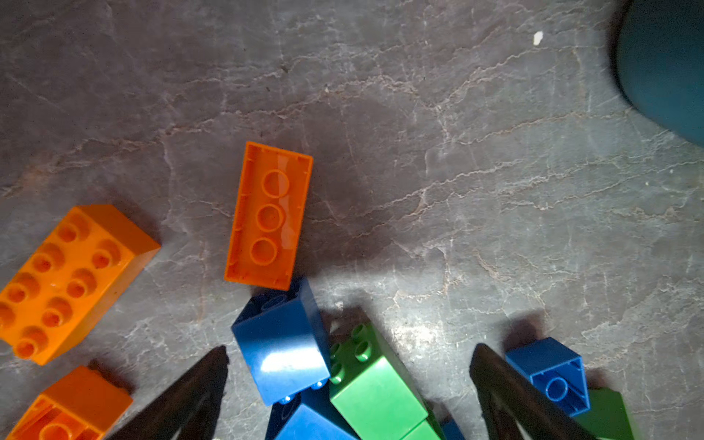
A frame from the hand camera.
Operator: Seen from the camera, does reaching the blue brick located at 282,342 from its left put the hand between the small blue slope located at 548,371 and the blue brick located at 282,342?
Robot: no
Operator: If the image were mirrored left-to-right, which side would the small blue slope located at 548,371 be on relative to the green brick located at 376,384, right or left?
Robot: left
